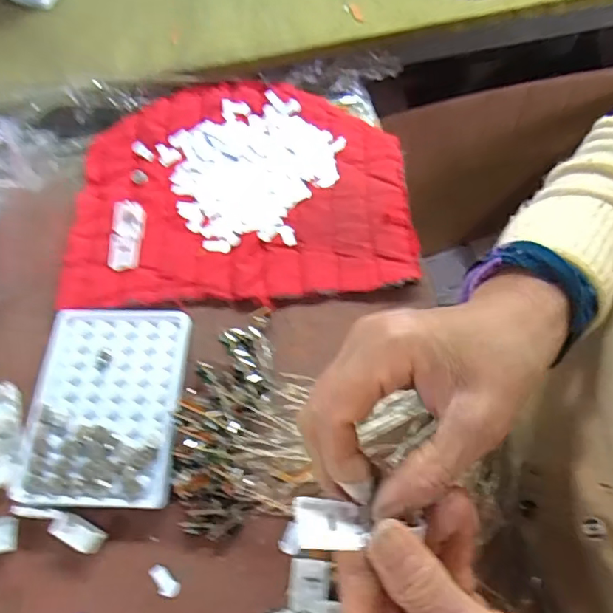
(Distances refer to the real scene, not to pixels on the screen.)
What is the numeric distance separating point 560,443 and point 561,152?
77.3cm

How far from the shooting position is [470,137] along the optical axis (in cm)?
81.1

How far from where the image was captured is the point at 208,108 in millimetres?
478

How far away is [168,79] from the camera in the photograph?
475mm

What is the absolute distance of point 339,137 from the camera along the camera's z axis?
0.47 meters

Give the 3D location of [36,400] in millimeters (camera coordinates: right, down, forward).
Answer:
(-180, 63, 364)

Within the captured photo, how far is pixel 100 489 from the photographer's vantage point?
337 millimetres

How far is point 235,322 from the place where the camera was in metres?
0.40

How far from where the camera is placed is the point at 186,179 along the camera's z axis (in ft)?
1.49

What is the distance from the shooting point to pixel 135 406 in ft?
1.19

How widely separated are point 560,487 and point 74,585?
0.31m

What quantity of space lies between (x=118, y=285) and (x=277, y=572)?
230mm

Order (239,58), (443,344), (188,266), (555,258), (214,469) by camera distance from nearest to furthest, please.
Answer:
(443,344), (555,258), (214,469), (188,266), (239,58)

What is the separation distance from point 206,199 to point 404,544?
0.32 meters

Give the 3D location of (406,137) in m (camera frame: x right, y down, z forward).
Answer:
(0.143, -0.242, 0.779)

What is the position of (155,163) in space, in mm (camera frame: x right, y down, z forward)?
(-130, -123, 468)

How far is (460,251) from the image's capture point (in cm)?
109.1

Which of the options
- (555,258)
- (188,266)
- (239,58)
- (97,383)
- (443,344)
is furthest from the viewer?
(239,58)

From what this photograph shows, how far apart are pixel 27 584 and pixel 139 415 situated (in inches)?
4.61

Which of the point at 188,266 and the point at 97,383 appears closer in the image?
the point at 97,383

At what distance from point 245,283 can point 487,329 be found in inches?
8.23

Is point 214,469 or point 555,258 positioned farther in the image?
point 214,469

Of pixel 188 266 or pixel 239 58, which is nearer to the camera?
pixel 188 266
